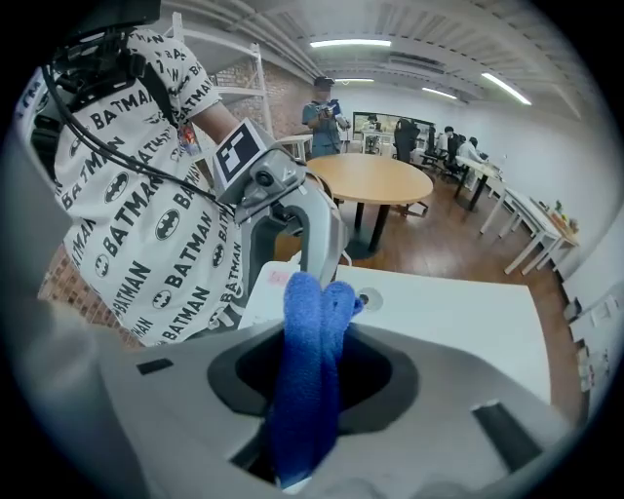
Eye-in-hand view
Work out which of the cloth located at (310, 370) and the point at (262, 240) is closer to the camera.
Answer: the cloth located at (310, 370)
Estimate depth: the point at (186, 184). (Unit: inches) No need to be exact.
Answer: approximately 6 inches
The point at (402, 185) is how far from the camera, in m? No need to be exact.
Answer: approximately 0.77 metres
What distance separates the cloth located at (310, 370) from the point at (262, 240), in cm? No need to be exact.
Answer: approximately 14 centimetres
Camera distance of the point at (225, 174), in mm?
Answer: approximately 136 millimetres
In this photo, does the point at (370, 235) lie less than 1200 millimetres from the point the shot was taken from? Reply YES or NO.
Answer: NO
